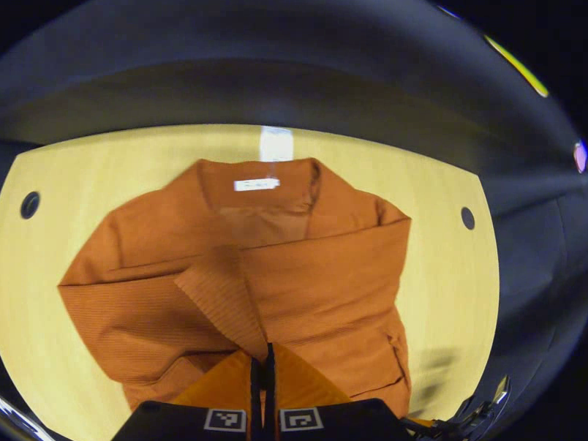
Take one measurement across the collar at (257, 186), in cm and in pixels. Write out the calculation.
True span ~ 16.1 cm
Edges: (196, 186), (319, 186)
Span in the image = 319 - 196 = 123 px
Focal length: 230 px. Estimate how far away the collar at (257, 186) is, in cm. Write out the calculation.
Depth = focal length * true span / span in the image = 230 * 16.1 / 123 = 30.1 cm
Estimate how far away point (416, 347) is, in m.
0.30
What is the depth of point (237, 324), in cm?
13.8
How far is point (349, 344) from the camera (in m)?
0.28
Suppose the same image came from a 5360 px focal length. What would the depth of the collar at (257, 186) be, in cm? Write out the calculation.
Depth = focal length * true span / span in the image = 5360 * 16.1 / 123 = 701.6 cm
